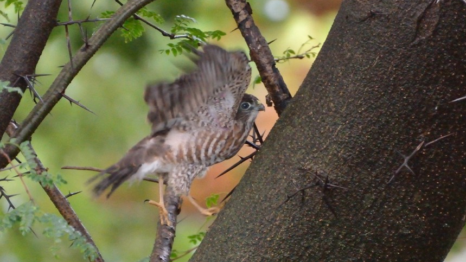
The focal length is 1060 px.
What is the distance between the camera and the spot at column 218, row 111? Measure in centimeters. -> 183
What is the distance between the camera and the hawk at column 191, row 125? Measure in centimeters. -> 183
What is the distance between the camera and the spot at column 294, row 113? Measure in centimeters. -> 137
What is the distance between the camera and the spot at column 174, row 97? Measure in centimeters. -> 170
What is the distance between the camera and the spot at column 207, row 146? Measure in centimeters. -> 188
